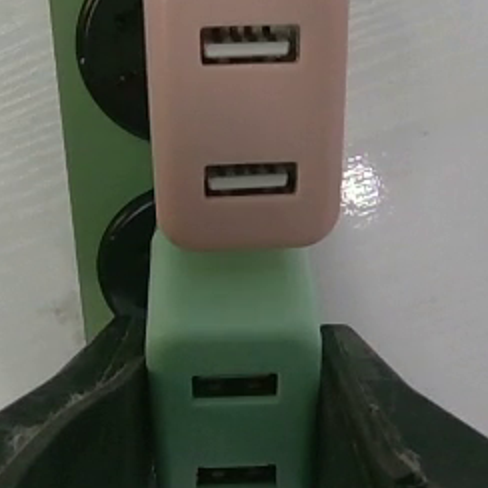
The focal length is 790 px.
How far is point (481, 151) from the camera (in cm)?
18.1
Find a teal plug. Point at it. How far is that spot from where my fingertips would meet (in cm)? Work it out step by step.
Where the fingertips would meet: pixel (233, 336), depth ≈ 14.9 cm
Teal plug: pixel (233, 325), depth ≈ 11.3 cm
Forward = object depth - fingertip depth = 11.3 - 14.9 = -3.6 cm
Right of the fingertips ≈ 0.1 cm
Down from the fingertips ≈ -0.6 cm
Distance = √(forward² + right² + down²) = √((-3.6)² + 0.1² + (-0.6)²) = 3.7 cm
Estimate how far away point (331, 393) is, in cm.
11.0
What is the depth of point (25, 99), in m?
0.169
